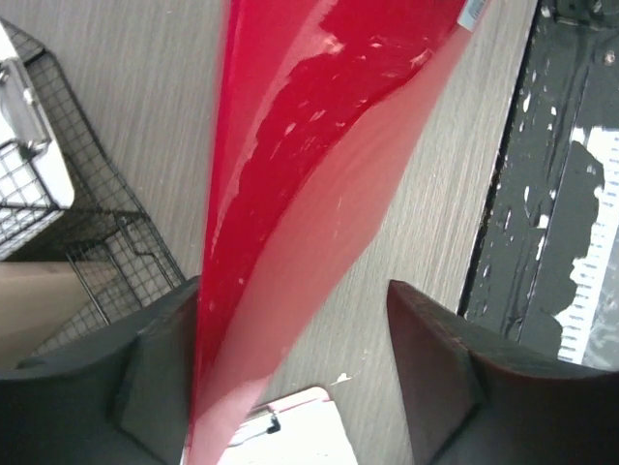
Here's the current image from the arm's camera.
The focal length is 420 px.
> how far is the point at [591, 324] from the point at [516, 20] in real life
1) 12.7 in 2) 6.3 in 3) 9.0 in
1
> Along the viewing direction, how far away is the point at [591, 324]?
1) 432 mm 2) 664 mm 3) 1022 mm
1
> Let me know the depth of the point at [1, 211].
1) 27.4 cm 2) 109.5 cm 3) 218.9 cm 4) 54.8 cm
1
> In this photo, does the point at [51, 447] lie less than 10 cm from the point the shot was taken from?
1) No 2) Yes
2
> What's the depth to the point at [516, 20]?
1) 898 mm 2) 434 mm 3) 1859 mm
2
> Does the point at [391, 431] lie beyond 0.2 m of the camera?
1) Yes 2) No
1
